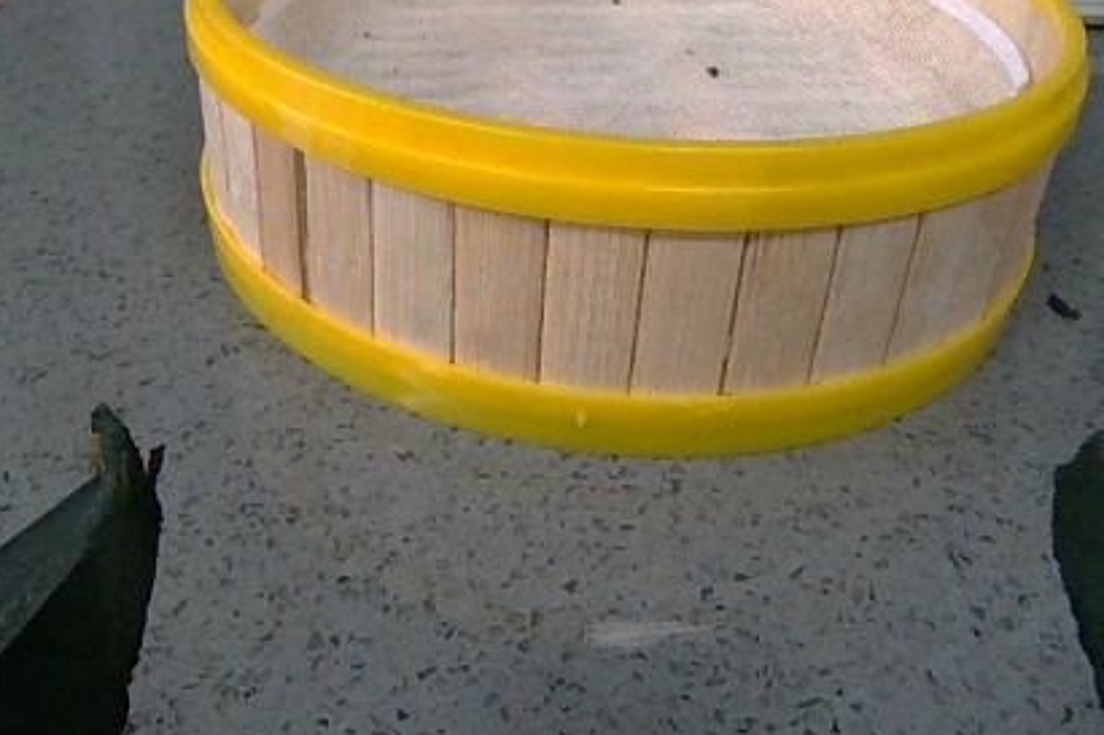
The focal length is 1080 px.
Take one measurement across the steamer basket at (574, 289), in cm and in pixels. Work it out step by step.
Physical size ≈ 17.6 cm
Opposite edges: (206, 124), (1040, 194)
Size in the image = √((1040 − 206)² + (194 − 124)²) = 837 px
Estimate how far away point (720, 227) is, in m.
0.184
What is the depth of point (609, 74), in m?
0.306
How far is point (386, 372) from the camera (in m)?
0.219
